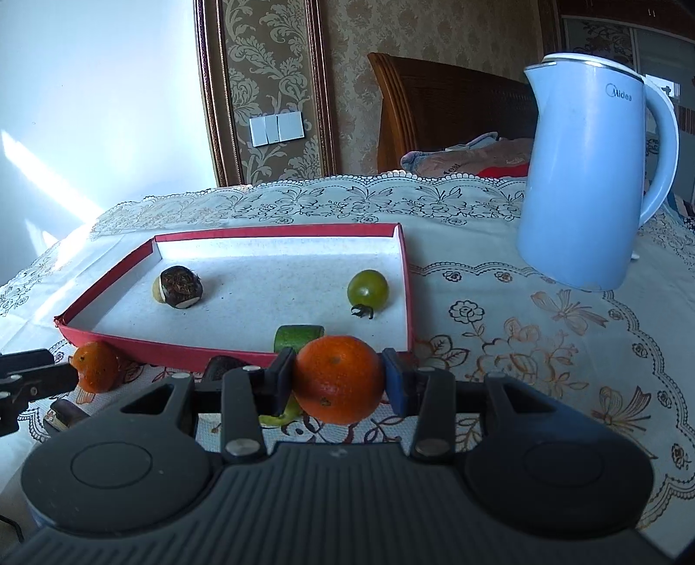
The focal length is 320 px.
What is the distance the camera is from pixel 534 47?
66.35 inches

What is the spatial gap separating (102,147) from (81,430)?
0.993m

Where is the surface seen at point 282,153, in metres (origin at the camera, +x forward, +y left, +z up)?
(0.972, 0.175, 0.386)

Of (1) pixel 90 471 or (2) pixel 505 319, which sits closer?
(1) pixel 90 471

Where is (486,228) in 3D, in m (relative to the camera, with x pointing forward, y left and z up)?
(0.391, -0.195, 0.061)

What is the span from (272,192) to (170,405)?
22.47 inches

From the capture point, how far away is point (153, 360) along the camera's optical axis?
0.724ft

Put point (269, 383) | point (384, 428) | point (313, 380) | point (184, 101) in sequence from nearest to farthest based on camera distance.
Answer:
point (269, 383) → point (313, 380) → point (384, 428) → point (184, 101)

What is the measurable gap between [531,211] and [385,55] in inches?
42.49

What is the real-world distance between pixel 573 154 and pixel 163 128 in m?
0.959

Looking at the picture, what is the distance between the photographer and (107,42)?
563 mm

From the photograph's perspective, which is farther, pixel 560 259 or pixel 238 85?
pixel 238 85

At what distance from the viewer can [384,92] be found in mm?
1067

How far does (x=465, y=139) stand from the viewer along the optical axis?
133.1 cm

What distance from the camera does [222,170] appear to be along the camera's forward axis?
2.873ft

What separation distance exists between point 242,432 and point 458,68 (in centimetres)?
172.5

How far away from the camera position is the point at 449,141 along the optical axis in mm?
1259

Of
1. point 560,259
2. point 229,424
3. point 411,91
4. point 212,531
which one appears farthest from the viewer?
point 411,91

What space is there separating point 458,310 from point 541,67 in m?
0.253

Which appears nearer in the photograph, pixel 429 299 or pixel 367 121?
pixel 429 299

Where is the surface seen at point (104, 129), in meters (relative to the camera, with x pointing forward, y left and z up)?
(0.686, 0.671, 0.419)

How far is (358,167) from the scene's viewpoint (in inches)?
47.87

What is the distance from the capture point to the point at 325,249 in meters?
0.355
